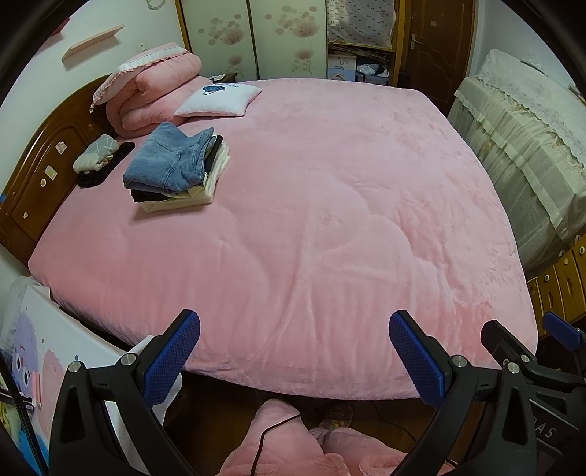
How much distance separates the camera from the white cushion near (220, 101) in cm? It may not be in the frame, in which case answer "none". 89.0 cm
Give a pixel on a folded pink quilt, and its distance along the optical axis in cm. It may not be in the frame, in which case answer "none". (154, 92), 78.4 cm
Where in the image can you see the wide bed? It may not be in the frame, in which case answer "none". (311, 205)
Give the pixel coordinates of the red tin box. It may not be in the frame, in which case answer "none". none
Would you say pixel (385, 209) or pixel (326, 119) is farther from the camera? pixel (326, 119)
How far is pixel (250, 143) from me, looking through this camera in cm? 75.2 cm
